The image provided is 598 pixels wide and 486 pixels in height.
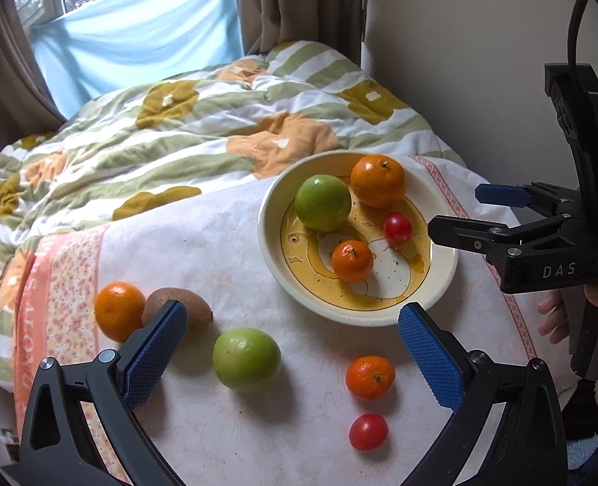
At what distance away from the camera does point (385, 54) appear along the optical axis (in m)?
0.877

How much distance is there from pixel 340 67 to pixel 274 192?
803 millimetres

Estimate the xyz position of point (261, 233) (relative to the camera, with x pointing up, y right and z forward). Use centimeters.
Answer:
(0.8, -3.3, 21.7)

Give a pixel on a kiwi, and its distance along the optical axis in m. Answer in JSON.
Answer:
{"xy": [196, 310], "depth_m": 0.188}

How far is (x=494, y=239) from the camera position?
100 millimetres

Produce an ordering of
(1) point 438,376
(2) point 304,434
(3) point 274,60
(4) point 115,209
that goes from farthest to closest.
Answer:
1. (3) point 274,60
2. (4) point 115,209
3. (2) point 304,434
4. (1) point 438,376

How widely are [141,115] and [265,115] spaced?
0.460 m

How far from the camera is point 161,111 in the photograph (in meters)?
0.661

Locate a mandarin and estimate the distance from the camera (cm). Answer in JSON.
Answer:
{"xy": [370, 377], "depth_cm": 16.2}

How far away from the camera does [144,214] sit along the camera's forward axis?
282 mm

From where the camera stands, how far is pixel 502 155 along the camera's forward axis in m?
0.562

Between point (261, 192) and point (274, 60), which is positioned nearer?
point (261, 192)

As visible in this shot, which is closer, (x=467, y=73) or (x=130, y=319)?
(x=130, y=319)

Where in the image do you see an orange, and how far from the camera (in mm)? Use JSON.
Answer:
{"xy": [119, 310], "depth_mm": 169}

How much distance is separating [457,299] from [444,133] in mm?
838

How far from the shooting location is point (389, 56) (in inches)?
33.75

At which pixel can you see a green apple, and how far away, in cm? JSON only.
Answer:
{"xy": [247, 358], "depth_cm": 15.5}

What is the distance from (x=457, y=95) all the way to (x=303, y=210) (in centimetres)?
83.6

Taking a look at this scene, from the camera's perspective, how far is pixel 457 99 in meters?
0.647

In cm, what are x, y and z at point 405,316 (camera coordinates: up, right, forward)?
(-3.3, 4.8, 10.3)

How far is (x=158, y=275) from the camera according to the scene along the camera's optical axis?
23.1 centimetres

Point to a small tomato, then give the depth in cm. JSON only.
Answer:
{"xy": [368, 432], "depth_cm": 14.4}

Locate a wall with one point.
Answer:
[480,62]
